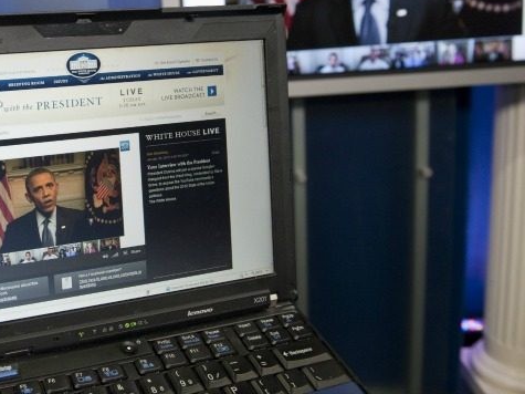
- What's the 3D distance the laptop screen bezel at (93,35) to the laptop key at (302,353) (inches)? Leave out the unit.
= 10.1
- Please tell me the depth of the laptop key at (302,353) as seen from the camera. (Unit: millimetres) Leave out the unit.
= 643
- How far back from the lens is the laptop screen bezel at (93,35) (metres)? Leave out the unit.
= 0.659
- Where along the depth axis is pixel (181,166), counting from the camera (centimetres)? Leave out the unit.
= 68.1
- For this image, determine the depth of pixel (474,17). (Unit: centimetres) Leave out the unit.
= 97.2
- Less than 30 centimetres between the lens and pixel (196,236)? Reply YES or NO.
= NO
